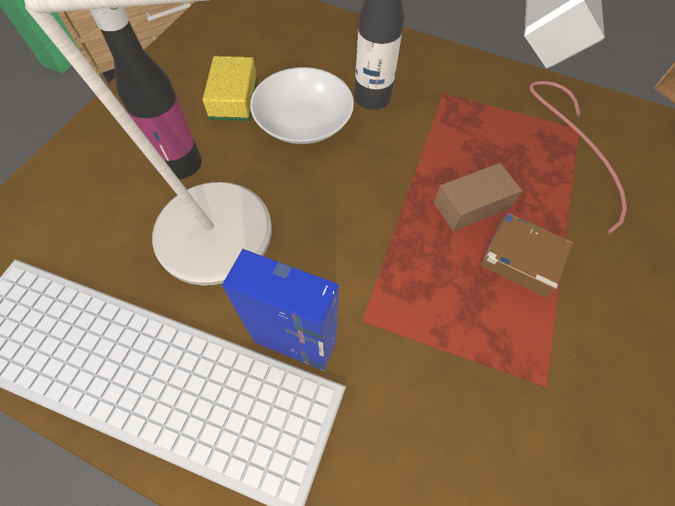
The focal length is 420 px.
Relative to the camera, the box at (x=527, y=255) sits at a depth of 51.3 cm.
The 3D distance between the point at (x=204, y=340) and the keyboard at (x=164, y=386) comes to 6.1 cm.
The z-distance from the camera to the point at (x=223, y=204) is 55.3 cm.
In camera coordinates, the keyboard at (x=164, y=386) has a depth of 44.7 cm.
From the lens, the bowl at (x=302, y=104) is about 66.0 cm away.
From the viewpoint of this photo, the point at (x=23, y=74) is 171.0 cm away.
